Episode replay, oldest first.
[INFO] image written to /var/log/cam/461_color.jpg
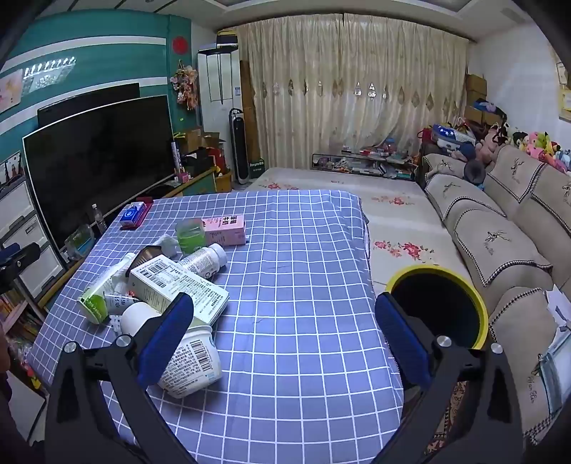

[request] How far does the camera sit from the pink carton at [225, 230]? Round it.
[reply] 0.4 m.
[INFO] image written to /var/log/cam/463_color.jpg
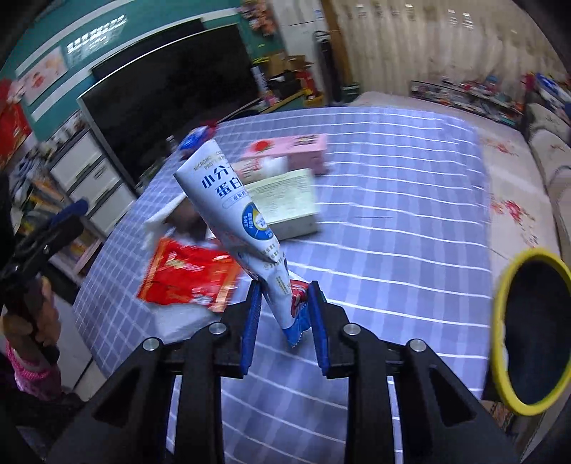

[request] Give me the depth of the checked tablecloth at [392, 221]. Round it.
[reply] 0.2 m.
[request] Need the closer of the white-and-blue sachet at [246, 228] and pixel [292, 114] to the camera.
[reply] The white-and-blue sachet at [246, 228].
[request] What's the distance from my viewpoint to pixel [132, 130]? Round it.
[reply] 1.1 m.
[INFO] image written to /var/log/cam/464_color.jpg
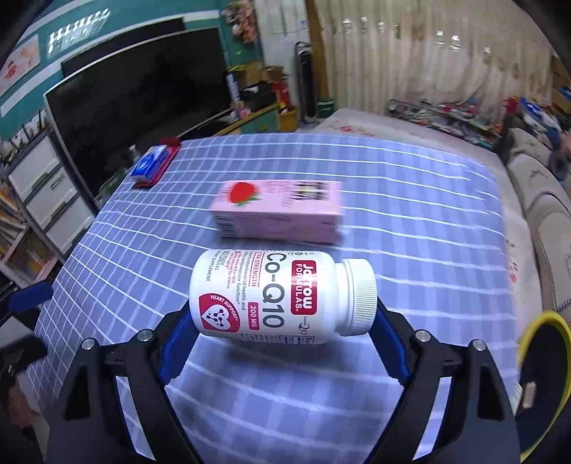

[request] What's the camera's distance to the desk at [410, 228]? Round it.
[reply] 0.2 m.
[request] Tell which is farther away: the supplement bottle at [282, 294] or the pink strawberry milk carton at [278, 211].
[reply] The pink strawberry milk carton.
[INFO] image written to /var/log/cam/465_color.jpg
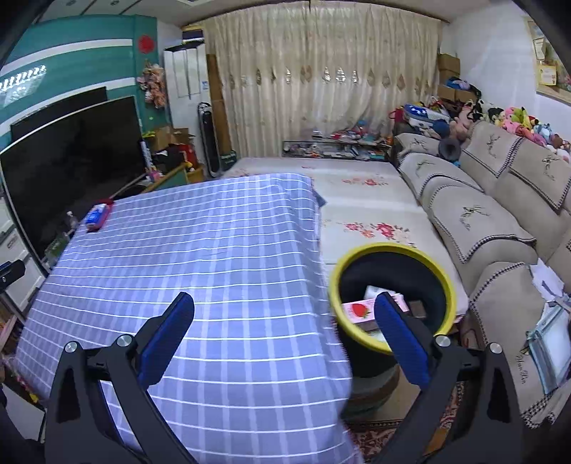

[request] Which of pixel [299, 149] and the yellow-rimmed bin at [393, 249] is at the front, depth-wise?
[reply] The yellow-rimmed bin at [393, 249].
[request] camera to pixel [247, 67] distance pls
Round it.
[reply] 2.2 m.
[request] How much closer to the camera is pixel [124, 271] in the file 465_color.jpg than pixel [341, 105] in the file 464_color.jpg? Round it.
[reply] 2.0 m.
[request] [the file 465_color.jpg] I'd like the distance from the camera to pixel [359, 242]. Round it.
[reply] 1.1 m.
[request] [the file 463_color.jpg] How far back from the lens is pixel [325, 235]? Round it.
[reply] 0.2 m.
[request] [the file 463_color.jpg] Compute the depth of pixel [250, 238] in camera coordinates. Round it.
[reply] 0.1 m.
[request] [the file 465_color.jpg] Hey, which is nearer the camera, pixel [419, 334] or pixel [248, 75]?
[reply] Pixel [419, 334].
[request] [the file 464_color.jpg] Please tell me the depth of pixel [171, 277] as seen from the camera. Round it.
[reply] 0.2 m.
